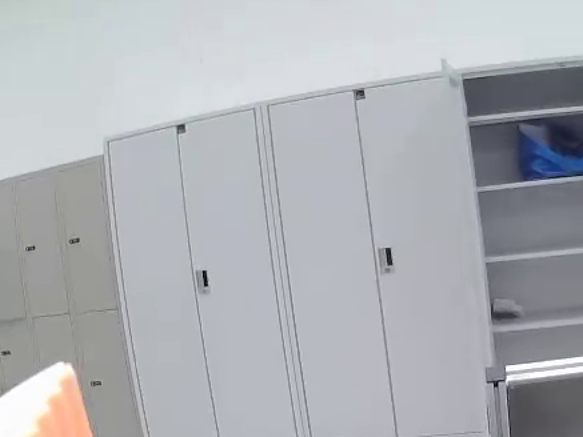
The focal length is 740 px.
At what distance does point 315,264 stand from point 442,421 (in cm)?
105.4

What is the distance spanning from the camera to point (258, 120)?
3935 millimetres

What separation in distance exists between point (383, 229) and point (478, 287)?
0.569m

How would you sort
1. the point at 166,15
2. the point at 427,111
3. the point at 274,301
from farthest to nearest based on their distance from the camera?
the point at 166,15 > the point at 274,301 > the point at 427,111

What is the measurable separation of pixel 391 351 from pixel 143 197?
1.655 meters

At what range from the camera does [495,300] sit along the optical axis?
3885 mm

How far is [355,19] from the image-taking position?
397.4 centimetres

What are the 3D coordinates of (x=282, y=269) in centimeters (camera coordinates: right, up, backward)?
(-5.0, -27.1, -389.6)

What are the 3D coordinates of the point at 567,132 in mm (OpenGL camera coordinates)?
(1450, 475, -3660)

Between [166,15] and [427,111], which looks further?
[166,15]

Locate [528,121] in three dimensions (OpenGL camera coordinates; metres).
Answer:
(1.258, 0.532, -3.750)

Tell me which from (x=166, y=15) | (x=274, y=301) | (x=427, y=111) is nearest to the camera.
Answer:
(x=427, y=111)

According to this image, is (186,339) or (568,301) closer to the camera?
(568,301)

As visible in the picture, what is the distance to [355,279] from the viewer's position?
3.767 m

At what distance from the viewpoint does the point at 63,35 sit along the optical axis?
4543 millimetres

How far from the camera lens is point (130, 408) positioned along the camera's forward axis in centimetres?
426.3

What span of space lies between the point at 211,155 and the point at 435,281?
1400mm

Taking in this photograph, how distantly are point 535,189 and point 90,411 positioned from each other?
2.999m

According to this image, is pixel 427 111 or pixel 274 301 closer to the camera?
pixel 427 111

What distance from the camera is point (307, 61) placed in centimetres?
405.3

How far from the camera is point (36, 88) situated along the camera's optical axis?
4603 millimetres

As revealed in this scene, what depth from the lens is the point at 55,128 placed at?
14.926 ft

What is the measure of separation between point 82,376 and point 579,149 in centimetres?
323.1
